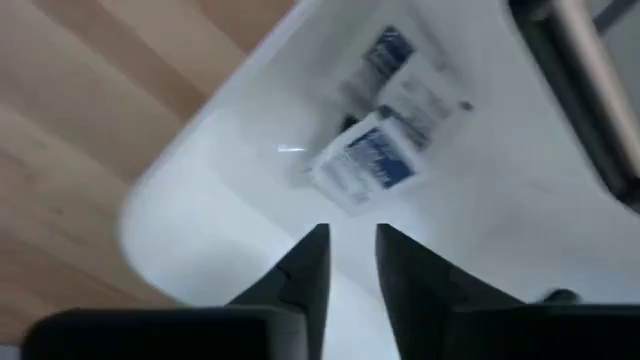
**Question:** Where do I need to move, side to side and up and down, to be pointing at the white packet seen at x=365, y=166 in m?
**Answer:** 0.010 m right; 0.002 m up

**Question:** What direction, left or right, puts the gripper in line with the tray seen at x=200, y=240?
A) left
B) right
**Answer:** A

**Question:** In gripper-forward terms, how far away is the tray seen at x=200, y=240 from the tips?
A) 0.066 m
B) 0.122 m
C) 0.035 m
D) 0.019 m
**Answer:** A

